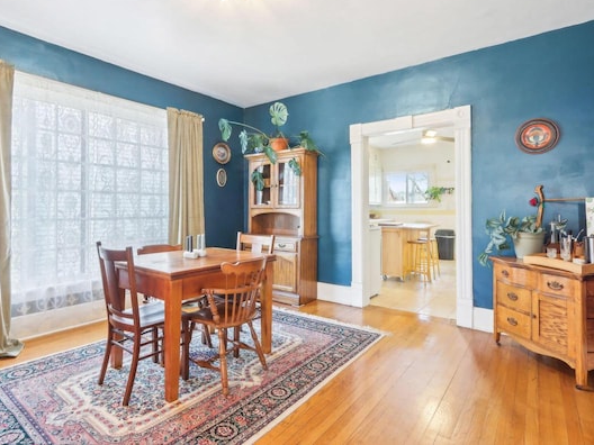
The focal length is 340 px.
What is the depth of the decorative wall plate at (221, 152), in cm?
484.8
